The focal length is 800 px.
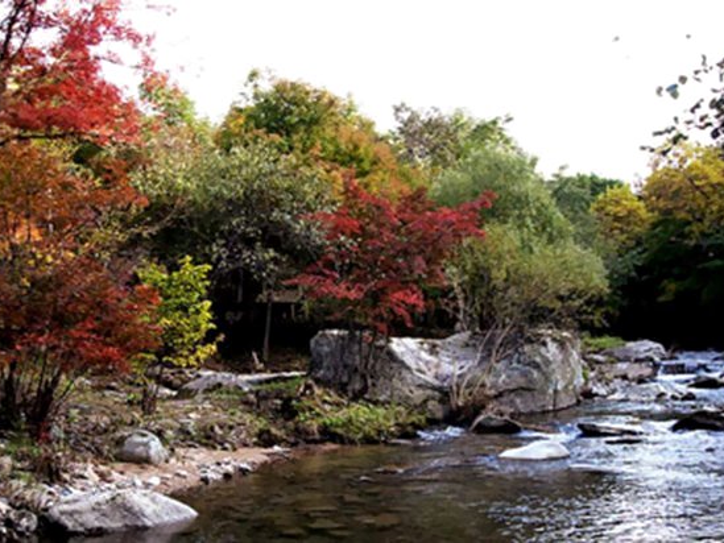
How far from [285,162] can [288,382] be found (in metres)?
7.70

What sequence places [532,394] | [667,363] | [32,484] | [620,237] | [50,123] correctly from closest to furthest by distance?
1. [32,484]
2. [50,123]
3. [532,394]
4. [667,363]
5. [620,237]

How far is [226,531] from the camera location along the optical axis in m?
7.28

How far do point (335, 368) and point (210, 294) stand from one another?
849 cm

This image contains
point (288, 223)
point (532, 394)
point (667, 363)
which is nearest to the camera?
point (532, 394)

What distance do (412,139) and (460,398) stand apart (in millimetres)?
24935

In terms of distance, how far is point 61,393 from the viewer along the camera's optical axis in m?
11.0

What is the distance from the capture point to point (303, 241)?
20682 millimetres

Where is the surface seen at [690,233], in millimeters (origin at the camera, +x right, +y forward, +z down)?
(13769, 33752, -1577)

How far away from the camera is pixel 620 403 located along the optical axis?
1833cm

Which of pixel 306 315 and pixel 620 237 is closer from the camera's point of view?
pixel 306 315

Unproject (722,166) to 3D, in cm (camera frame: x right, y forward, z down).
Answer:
(1469, 3286, -428)

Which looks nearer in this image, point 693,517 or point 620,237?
point 693,517

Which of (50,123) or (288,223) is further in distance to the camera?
(288,223)

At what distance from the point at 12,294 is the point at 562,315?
525 inches

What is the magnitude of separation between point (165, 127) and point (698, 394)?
17.6 meters

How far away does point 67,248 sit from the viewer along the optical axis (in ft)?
33.8

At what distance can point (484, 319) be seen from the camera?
59.6ft

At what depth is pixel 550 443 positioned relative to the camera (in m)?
11.7

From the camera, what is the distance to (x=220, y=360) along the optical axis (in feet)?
70.1

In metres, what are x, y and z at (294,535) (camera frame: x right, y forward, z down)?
(-0.61, 7.19, 2.38)

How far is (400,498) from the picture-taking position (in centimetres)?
877

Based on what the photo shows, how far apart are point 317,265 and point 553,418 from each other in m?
5.61
